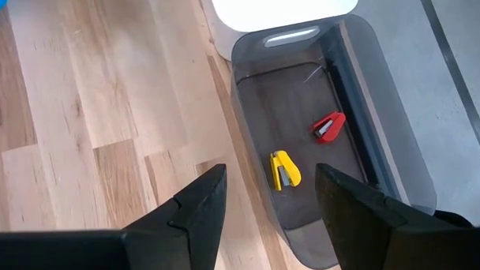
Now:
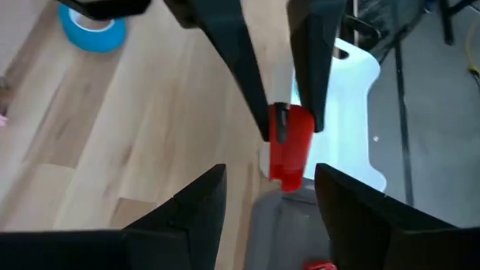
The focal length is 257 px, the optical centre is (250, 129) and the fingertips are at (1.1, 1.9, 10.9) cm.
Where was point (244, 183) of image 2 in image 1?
[211, 79]
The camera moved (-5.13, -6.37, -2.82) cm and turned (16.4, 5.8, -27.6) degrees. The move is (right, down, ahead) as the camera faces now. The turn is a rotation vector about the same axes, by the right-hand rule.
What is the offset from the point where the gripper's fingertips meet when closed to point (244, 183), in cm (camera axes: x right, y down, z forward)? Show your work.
Match in image 1: (211, 79)
Lens distortion: small
Without the rotation = (211, 79) rotated by (-16.4, -5.8, 27.6) degrees = (196, 132)
Parallax in y = 132 − 183 = -51 px
Pixels from centre = 132 − 129 = 3 px
Depth = (focal length × move down − pixels from centre × move ahead) / parallax = (257 × (-6.37) − 3 × (-2.82)) / (-51) = (-1637.09 − (-8.46)) / (-51) = -1628.63 / (-51) = 31.9 cm
Right of the camera = (x − centre x) × depth / focal length = (244 − 250) × 31.9 / 257 = -0.7 cm
Down from the camera = (y − centre y) × depth / focal length = (183 − 129) × 31.9 / 257 = 6.7 cm
From the fingertips = (right, down, depth) − fingertips = (-0.7, 6.7, 31.9) − (1.1, 1.9, 10.9) = (-1.8, 4.8, 21.0) cm
Is that point where the fingertips would close? no
